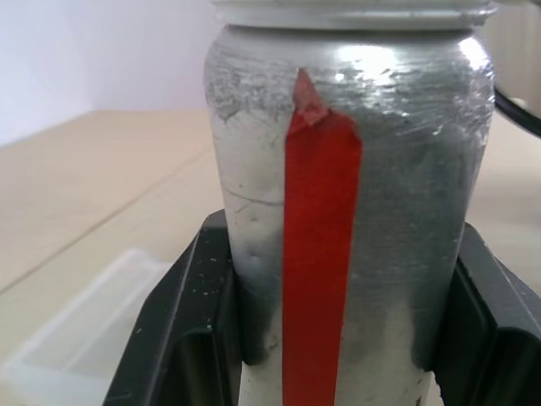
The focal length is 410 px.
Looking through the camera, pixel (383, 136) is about five centimetres away.
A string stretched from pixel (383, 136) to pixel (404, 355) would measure four centimetres.
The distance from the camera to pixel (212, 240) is eight centimetres.
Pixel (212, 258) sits seven centimetres from the camera.
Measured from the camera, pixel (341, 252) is six centimetres away.
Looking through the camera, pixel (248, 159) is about six centimetres away.
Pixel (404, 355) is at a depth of seven centimetres.
